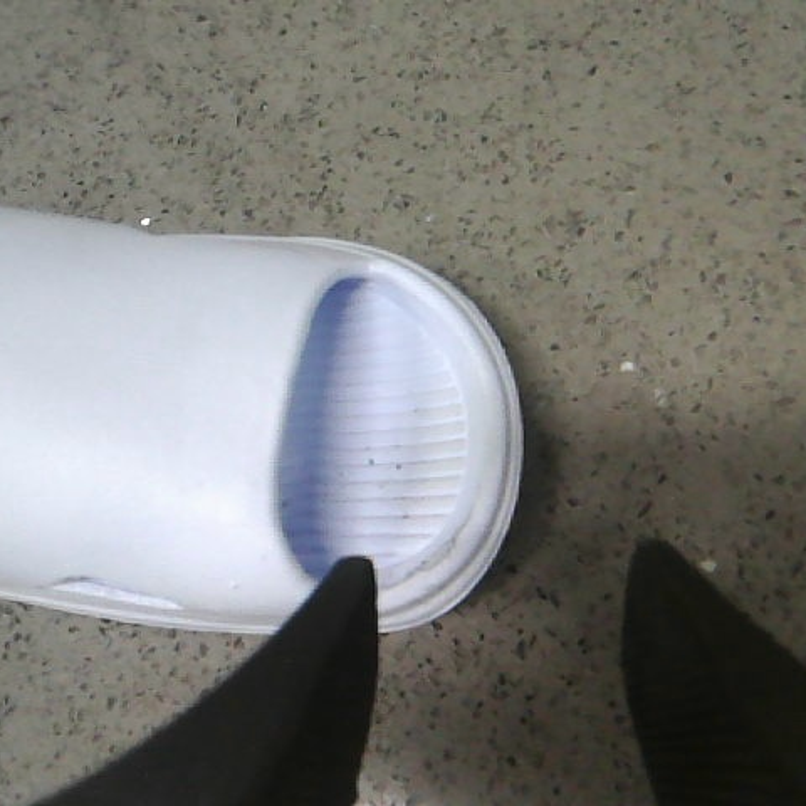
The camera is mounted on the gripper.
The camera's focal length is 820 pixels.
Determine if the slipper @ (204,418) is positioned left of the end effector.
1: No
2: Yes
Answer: 2
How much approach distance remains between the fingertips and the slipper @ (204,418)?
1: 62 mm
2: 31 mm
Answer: 1
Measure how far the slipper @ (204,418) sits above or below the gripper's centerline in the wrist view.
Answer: 4 mm up
